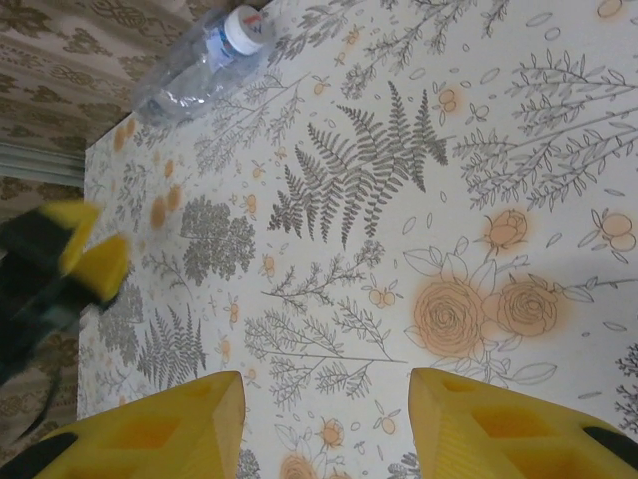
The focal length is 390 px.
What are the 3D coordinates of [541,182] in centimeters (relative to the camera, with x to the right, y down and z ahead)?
(10.8, -2.8, 18.6)

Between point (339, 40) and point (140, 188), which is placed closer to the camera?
point (339, 40)

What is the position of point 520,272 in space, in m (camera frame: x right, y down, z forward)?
(0.099, 0.016, 0.190)

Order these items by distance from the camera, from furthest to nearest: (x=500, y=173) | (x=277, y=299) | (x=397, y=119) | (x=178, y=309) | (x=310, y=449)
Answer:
(x=178, y=309), (x=277, y=299), (x=310, y=449), (x=397, y=119), (x=500, y=173)

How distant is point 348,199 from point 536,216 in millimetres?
118

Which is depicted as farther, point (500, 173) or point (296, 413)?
point (296, 413)

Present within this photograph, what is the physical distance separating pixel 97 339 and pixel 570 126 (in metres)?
0.625

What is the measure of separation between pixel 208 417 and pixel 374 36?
261 mm

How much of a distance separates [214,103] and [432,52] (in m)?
0.237

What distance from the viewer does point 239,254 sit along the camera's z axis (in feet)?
1.138

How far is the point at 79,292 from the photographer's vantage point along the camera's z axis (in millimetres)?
370

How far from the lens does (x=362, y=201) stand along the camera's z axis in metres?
0.259

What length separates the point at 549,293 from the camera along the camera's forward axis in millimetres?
181

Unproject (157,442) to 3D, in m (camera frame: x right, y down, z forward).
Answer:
(-0.030, 0.038, 0.072)

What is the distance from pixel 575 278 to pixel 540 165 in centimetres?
5.6

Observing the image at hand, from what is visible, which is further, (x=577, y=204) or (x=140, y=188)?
(x=140, y=188)

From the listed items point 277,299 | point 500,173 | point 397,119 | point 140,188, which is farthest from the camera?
point 140,188

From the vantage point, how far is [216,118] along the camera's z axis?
38.7 centimetres

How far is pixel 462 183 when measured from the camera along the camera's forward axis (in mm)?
213

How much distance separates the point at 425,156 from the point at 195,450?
0.672ft

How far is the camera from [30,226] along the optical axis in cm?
30.1

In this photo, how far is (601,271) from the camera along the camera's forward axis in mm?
168

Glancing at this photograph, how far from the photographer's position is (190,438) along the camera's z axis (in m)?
0.062
